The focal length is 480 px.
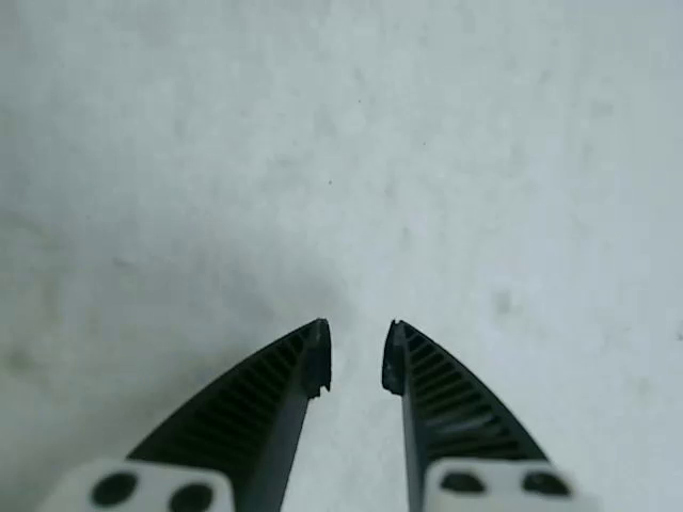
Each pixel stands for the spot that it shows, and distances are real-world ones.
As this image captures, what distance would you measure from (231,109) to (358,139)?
0.04m

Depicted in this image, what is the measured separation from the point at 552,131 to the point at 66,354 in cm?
19.4

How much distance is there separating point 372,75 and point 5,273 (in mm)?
132

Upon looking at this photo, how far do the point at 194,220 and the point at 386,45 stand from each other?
9.3cm

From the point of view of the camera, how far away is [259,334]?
0.16 meters

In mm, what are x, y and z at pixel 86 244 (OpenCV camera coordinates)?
(-80, -3, 145)

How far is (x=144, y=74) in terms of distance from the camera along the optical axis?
0.491 ft

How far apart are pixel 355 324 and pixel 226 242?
0.173 feet

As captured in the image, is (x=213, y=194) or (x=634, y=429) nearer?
(x=213, y=194)

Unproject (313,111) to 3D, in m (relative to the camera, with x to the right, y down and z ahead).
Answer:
(-0.014, -0.050, 0.165)

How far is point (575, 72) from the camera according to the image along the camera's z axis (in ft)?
0.66

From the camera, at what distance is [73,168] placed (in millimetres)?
144

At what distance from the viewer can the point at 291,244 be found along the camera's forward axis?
162mm

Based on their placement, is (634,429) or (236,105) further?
(634,429)

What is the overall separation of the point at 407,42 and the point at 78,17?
10.8 centimetres

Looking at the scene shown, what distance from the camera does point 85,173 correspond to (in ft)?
0.47

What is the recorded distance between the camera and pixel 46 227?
5.60 inches

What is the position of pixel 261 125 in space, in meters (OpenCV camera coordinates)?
(-0.031, -0.043, 0.159)

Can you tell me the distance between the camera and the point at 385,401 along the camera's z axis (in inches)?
6.87

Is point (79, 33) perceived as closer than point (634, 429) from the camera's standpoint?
Yes

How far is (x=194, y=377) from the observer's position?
151 millimetres
